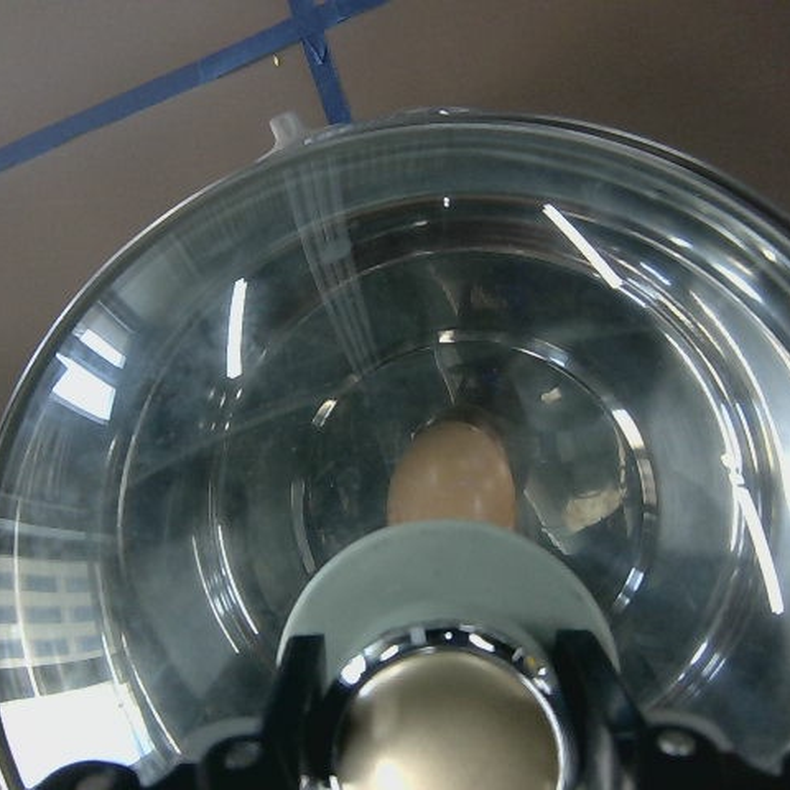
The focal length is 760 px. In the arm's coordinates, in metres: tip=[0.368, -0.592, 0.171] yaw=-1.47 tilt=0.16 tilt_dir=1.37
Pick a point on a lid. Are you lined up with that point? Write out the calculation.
Lid: pixel (685, 385)
Spot straight below the gripper: (438, 675)
Error right in the picture ≈ 0.073 m
Error up in the picture ≈ 0.057 m
Picture right, in the arm's axes = (cos(yaw), sin(yaw)) = (cos(-1.47), sin(-1.47)) = (0.101, -0.995)
Picture up, in the arm's axes = (-sin(yaw), cos(yaw)) = (0.995, 0.101)
Move = error right · picture right + error up · picture up = 0.073 · (0.101, -0.995) + 0.057 · (0.995, 0.101) = (0.064, -0.067) m
Target = tip + move = (0.368, -0.592) + (0.064, -0.067) = (0.432, -0.659) m
Length of the move = √(0.064² + (-0.067)²) = 0.093 m
Lined up (within 0.02 m)? 0.093 ≥ 0.02, so no
